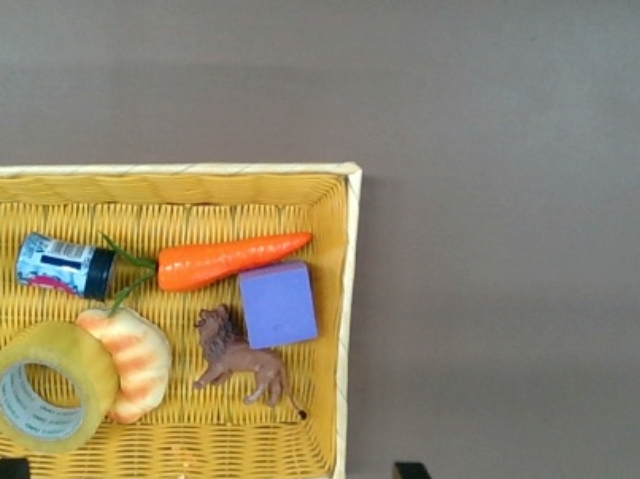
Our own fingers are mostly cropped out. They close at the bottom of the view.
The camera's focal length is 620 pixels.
fingertip-to-small bottle displacement:
14.0 centimetres to the left, 0.2 centimetres up and 37.3 centimetres forward
